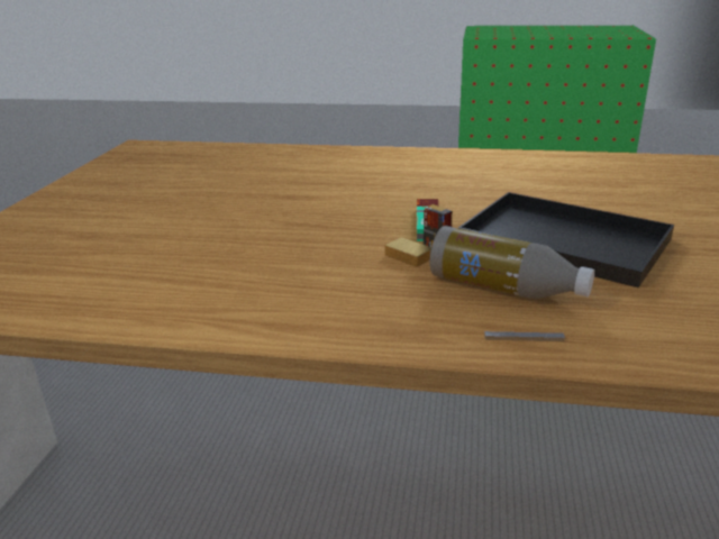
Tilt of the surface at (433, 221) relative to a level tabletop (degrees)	90
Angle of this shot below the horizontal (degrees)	27
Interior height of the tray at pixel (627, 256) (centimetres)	2
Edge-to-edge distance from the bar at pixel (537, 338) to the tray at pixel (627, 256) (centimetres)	14
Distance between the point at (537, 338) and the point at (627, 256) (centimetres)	24
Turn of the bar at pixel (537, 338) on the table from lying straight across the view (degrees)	5
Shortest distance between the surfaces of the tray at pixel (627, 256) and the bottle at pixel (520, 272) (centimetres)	5
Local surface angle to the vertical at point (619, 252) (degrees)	90
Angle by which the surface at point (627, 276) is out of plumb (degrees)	0
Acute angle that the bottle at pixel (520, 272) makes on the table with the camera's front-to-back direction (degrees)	59
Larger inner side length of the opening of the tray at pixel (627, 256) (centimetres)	23
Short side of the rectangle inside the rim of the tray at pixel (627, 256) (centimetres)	15
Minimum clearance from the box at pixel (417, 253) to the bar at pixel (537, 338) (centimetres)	17
